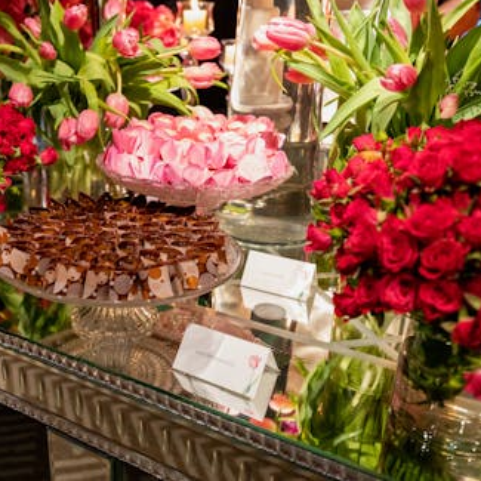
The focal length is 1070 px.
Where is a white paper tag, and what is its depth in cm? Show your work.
Pixel: (224, 360)
Edge pixels: (179, 347), (277, 370)
Size in pixels = sqrt((277 - 179)**2 + (370 - 347)**2) = 101 px
Actual size ~ 10.3 cm
Distance = focal length * actual size / size in pixels = 1070 * 10.3 / 101 = 109.1 cm
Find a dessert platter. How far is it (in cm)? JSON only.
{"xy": [114, 261], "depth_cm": 111.0}
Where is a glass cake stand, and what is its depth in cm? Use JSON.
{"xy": [122, 323], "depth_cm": 121.4}
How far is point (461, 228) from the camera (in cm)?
87.8
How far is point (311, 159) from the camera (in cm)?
145.5
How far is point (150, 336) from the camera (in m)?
1.19
